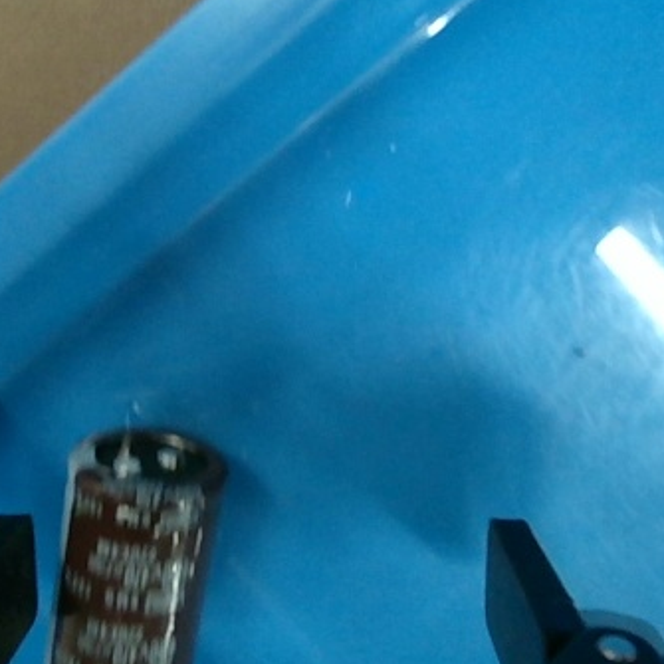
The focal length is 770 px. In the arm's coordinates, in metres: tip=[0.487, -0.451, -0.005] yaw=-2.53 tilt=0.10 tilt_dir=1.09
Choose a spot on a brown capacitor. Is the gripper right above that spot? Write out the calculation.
Brown capacitor: pixel (141, 498)
Spot straight below the gripper: (262, 558)
Offset right in the picture ≈ -0.017 m
Offset up in the picture ≈ 0.026 m
Picture right, in the arm's axes = (cos(yaw), sin(yaw)) = (cos(-2.53), sin(-2.53)) = (-0.819, -0.574)
Picture up, in the arm's axes = (-sin(yaw), cos(yaw)) = (0.574, -0.819)
Move = offset right × picture right + offset up × picture up = -0.017 × (-0.819, -0.574) + 0.026 × (0.574, -0.819) = (0.029, -0.012) m
Goal = tip + move = (0.487, -0.451) + (0.029, -0.012) = (0.516, -0.463) m
Distance to move = √(0.029² + (-0.012)²) = 0.031 m
Lined up (within 0.02 m)? 0.031 ≥ 0.02, so no
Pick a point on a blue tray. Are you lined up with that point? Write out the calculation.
Blue tray: pixel (516, 201)
Spot straight below the gripper: (262, 558)
Offset right in the picture ≈ 0.052 m
Offset up in the picture ≈ 0.076 m
Picture right, in the arm's axes = (cos(yaw), sin(yaw)) = (cos(-2.53), sin(-2.53)) = (-0.819, -0.574)
Picture up, in the arm's axes = (-sin(yaw), cos(yaw)) = (0.574, -0.819)
Move = offset right × picture right + offset up × picture up = 0.052 × (-0.819, -0.574) + 0.076 × (0.574, -0.819) = (0.001, -0.092) m
Goal = tip + move = (0.487, -0.451) + (0.001, -0.092) = (0.488, -0.543) m
Distance to move = √(0.001² + (-0.092)²) = 0.092 m
Lined up (within 0.02 m)? 0.092 ≥ 0.02, so no
